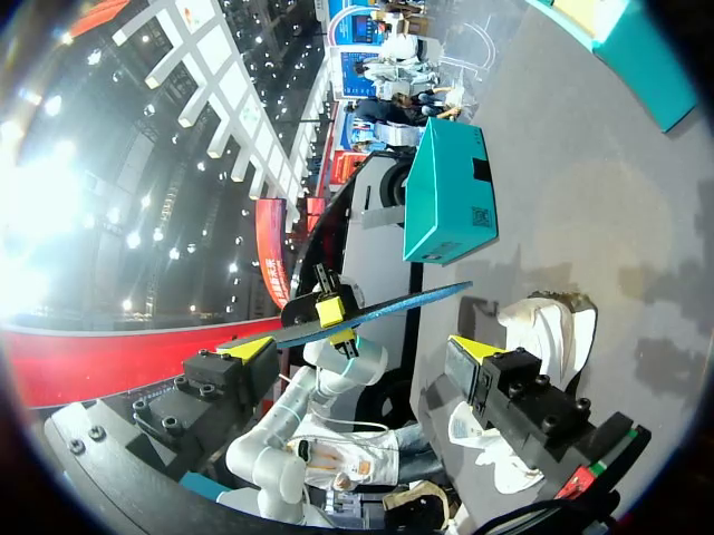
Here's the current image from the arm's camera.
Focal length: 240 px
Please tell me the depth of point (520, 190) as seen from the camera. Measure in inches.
14 in
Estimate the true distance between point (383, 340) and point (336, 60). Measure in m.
7.47 m
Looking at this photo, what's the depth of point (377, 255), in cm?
278 cm
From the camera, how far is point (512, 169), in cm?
37 cm
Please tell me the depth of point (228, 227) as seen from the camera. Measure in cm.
624 cm
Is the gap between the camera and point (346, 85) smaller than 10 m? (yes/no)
yes
